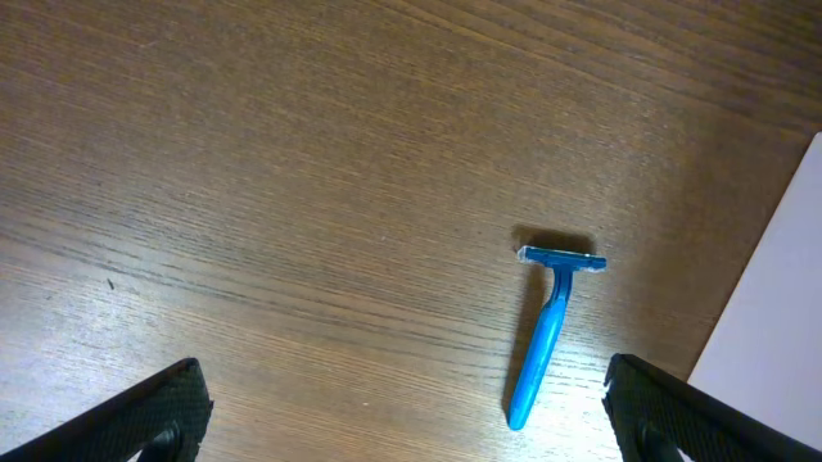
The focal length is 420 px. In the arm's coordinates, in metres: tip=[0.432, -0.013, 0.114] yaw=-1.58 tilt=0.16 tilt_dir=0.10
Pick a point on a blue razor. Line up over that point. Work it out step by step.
Blue razor: pixel (550, 326)
Spot straight below the gripper: (414, 226)
Gap right in the image ≈ 0.070 m
Gap up in the image ≈ -0.047 m
Image right, in the arm's axes = (cos(yaw), sin(yaw)) = (cos(-1.58), sin(-1.58)) = (-0.009, -1.000)
Image up, in the arm's axes = (-sin(yaw), cos(yaw)) = (1.000, -0.009)
Move = gap right × image right + gap up × image up = 0.070 × (-0.009, -1.000) + (-0.047) × (1.000, -0.009) = (-0.048, -0.070) m
New position = tip + move = (0.432, -0.013) + (-0.048, -0.070) = (0.384, -0.083) m
Distance to move = √((-0.048)² + (-0.070)²) = 0.085 m
Lined up before moving (within 0.02 m)? 0.085 ≥ 0.02, so no
